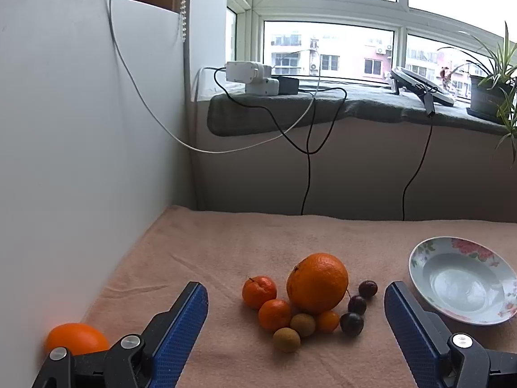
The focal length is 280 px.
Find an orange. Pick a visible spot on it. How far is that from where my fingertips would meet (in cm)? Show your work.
Where the fingertips would meet: pixel (295, 283), depth ≈ 13.1 cm
Orange: pixel (318, 282), depth ≈ 28.5 cm
Ahead = object depth − fingertip depth = 28.5 − 13.1 = 15.4 cm
Right of the fingertips ≈ 2.3 cm
Down from the fingertips ≈ 4.0 cm
Straight-line distance = √(ahead² + right² + down²) = √(15.4² + 2.3² + 4.0²) = 16.1 cm
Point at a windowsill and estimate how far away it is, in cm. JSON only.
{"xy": [373, 103], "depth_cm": 53.8}
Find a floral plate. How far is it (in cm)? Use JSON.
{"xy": [460, 276], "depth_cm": 35.0}
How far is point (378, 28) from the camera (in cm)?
107.9
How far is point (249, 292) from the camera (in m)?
0.304
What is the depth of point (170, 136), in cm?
49.1
